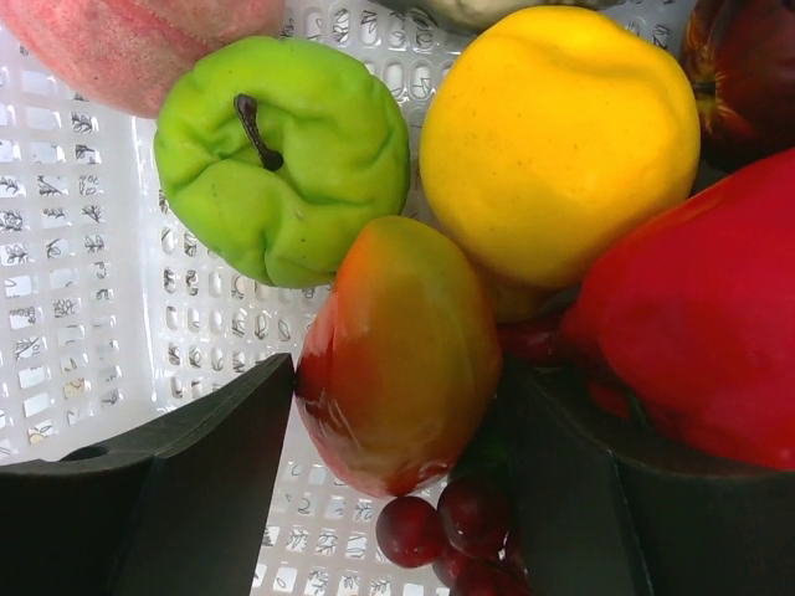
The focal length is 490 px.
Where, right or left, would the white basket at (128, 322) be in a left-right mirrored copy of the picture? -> right
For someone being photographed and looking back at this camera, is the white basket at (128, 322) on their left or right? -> right
